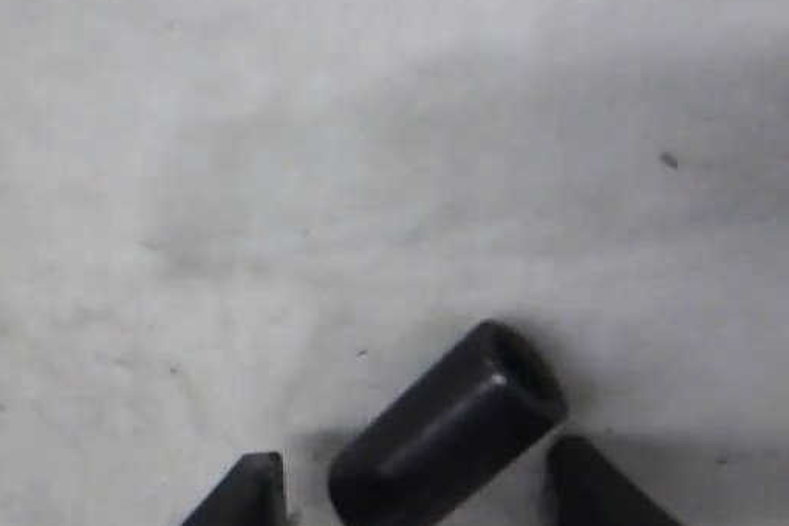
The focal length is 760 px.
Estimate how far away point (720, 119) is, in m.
0.09
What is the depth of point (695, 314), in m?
0.10
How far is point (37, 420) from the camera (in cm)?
12.2
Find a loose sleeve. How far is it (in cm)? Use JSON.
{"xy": [444, 437], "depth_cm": 10.4}
